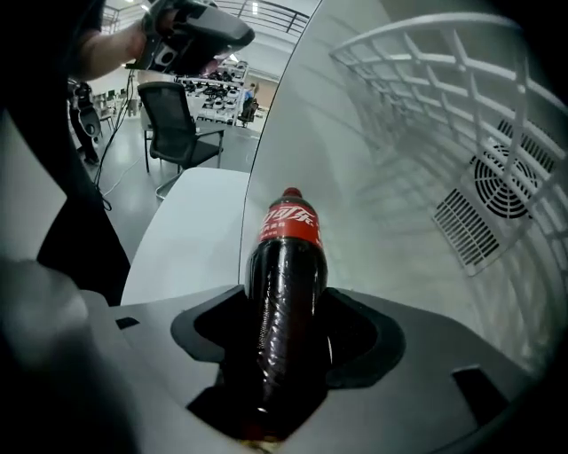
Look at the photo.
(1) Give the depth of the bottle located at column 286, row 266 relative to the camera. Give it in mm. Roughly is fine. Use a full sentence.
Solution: The bottle located at column 286, row 266 sits 76 mm from the camera.
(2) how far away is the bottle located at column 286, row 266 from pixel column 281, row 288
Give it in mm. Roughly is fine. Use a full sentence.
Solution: The distance from pixel column 281, row 288 to the bottle located at column 286, row 266 is 14 mm.
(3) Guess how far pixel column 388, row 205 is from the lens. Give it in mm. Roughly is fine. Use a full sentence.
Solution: Measured from the camera, pixel column 388, row 205 is 196 mm away.
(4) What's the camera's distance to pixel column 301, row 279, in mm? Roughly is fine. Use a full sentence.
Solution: From the lens, pixel column 301, row 279 is about 75 mm away.
